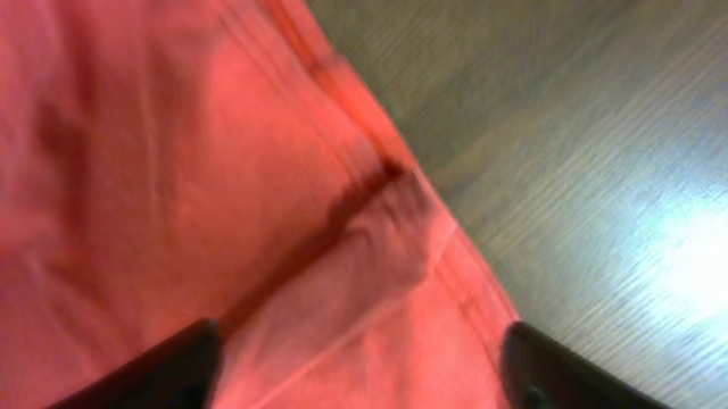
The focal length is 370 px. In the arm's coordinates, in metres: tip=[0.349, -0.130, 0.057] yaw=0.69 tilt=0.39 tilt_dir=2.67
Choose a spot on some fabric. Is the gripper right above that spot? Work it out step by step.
Fabric: at (200, 141)
Going straight down, the gripper lands at: (383, 278)
Offset right in the picture ≈ -0.086 m
Offset up in the picture ≈ 0.057 m
Picture right, in the arm's axes = (cos(yaw), sin(yaw)) = (cos(0.69), sin(0.69)) = (0.771, 0.637)
Picture up, in the arm's axes = (-sin(yaw), cos(yaw)) = (-0.637, 0.771)
Move = offset right × picture right + offset up × picture up = -0.086 × (0.771, 0.637) + 0.057 × (-0.637, 0.771) = (-0.103, -0.011) m
Goal = tip + move = (0.349, -0.130) + (-0.103, -0.011) = (0.246, -0.141) m
Length of the move = √((-0.103)² + (-0.011)²) = 0.104 m
Lined up (within 0.02 m)? 0.104 ≥ 0.02, so no
